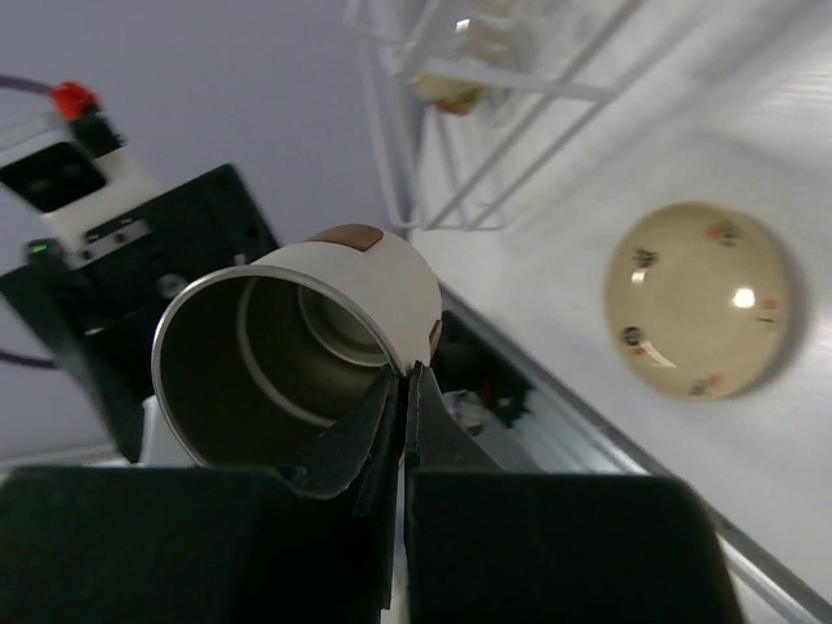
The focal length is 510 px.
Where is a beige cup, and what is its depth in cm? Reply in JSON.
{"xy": [269, 347], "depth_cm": 18.2}
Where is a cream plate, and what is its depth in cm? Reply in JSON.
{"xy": [697, 289], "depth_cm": 38.9}
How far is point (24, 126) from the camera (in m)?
0.254
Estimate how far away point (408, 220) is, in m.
0.853
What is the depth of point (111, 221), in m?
0.289
